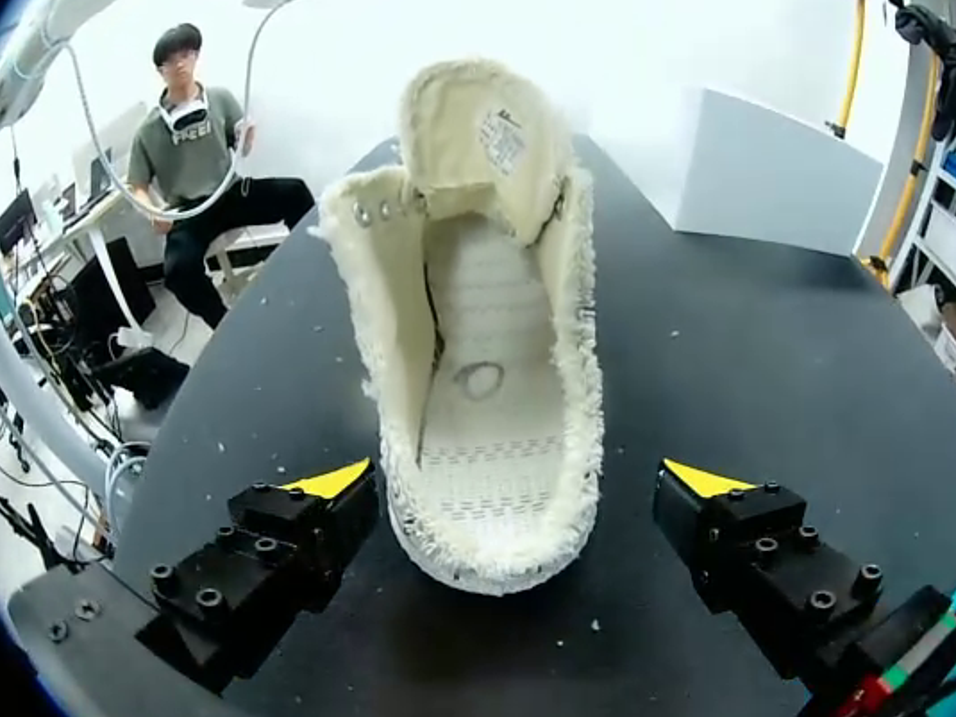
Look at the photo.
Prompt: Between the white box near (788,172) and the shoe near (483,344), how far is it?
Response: Approximately 34.3 centimeters.

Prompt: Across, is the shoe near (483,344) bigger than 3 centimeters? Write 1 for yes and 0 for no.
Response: 1

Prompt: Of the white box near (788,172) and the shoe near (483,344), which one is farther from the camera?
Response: The farther one is the white box.

